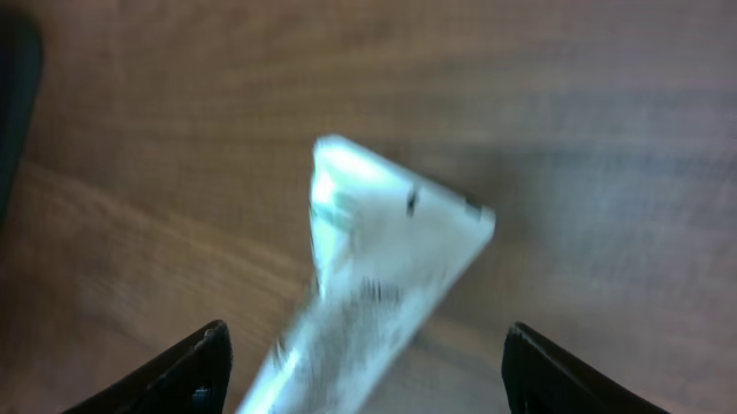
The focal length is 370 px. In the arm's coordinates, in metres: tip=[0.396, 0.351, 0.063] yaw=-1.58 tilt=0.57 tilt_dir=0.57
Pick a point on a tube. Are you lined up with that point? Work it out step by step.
Tube: pixel (377, 281)
Going straight down, the gripper lands at: (416, 295)
Offset right in the picture ≈ -0.016 m
Offset up in the picture ≈ 0.005 m
Picture right, in the arm's axes = (cos(yaw), sin(yaw)) = (cos(-1.58), sin(-1.58)) = (-0.009, -1.000)
Picture up, in the arm's axes = (-sin(yaw), cos(yaw)) = (1.000, -0.009)
Move = offset right * picture right + offset up * picture up = -0.016 * (-0.009, -1.000) + 0.005 * (1.000, -0.009) = (0.005, 0.016) m
Target = tip + move = (0.396, 0.351) + (0.005, 0.016) = (0.401, 0.367) m
Distance to move = sqrt(0.005^2 + 0.016^2) = 0.017 m
Lined up (within 0.02 m)? 0.017 < 0.02, so yes
